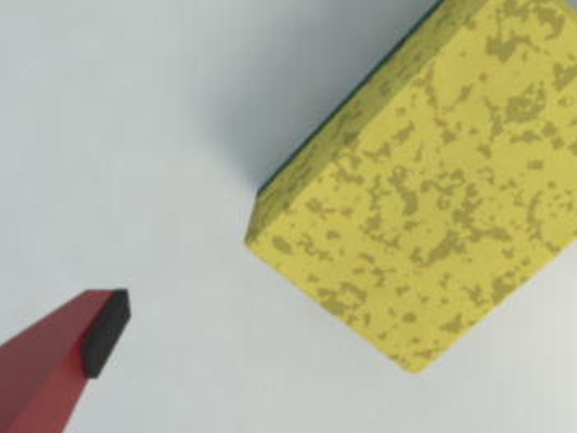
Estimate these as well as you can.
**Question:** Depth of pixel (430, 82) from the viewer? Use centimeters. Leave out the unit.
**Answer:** 16

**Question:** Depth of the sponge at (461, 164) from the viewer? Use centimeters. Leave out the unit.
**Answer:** 16

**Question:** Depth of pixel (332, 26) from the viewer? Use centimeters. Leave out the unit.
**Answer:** 18

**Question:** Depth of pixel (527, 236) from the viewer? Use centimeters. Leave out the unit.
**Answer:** 17

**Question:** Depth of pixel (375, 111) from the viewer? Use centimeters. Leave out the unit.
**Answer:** 16

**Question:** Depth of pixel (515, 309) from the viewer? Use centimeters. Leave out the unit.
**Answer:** 22

